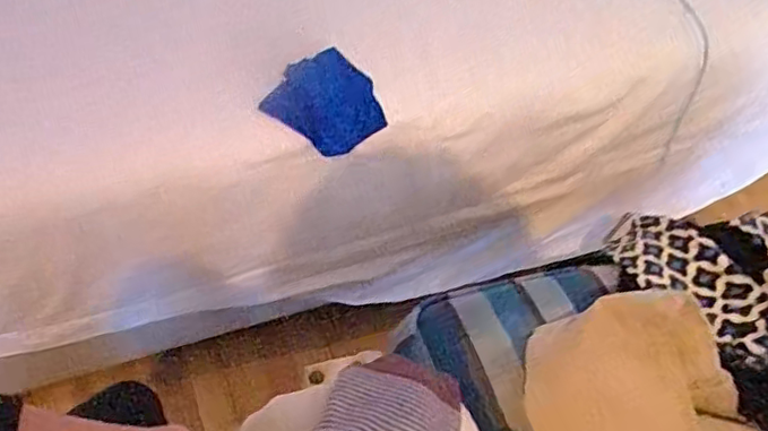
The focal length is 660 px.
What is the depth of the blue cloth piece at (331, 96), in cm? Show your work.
Opposite edges: (288, 64), (378, 132)
Physical size: about 15.1 cm
Apparent size = sqrt((378 - 288)^2 + (132 - 64)^2) = 113 px
Depth = focal length * physical size / apparent size = 660 * 15.1 / 113 = 88.2 cm
